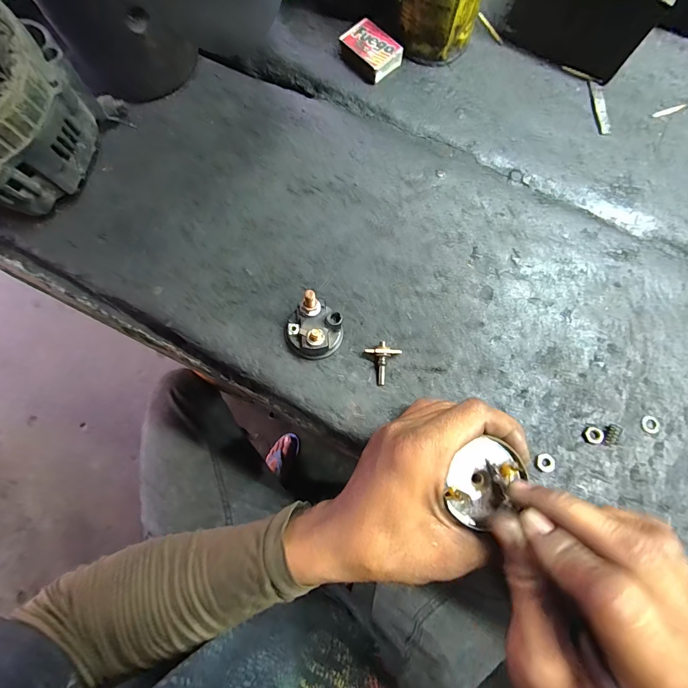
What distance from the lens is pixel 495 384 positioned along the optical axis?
29.3 centimetres

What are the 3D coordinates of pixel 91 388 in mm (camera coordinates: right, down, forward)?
(-800, 142, 1116)

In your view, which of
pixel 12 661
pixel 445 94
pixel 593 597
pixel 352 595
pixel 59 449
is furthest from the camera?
pixel 59 449

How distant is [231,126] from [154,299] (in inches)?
7.46

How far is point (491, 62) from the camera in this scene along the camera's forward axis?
0.358 m

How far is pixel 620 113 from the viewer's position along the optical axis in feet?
1.135

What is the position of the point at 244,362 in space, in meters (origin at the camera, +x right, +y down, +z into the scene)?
(-0.082, 0.016, 0.293)

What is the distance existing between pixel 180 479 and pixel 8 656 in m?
0.314

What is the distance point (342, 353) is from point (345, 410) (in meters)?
0.048

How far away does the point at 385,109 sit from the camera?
34.6cm

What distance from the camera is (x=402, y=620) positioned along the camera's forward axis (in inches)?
18.31

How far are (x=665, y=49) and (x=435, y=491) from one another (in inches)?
19.94

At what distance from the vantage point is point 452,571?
19.3 centimetres

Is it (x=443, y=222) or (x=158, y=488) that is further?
(x=158, y=488)

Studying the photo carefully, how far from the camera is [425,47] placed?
0.340 m

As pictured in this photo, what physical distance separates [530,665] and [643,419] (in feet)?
0.716

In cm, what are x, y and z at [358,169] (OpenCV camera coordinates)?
(1.4, -16.7, 33.6)

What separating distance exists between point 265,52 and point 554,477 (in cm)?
48.3

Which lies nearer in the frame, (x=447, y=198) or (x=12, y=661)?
(x=12, y=661)

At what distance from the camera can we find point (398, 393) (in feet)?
0.952

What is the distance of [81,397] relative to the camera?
1.105 meters

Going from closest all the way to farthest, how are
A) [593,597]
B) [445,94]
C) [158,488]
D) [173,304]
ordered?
[593,597], [173,304], [445,94], [158,488]

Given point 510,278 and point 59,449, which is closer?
point 510,278
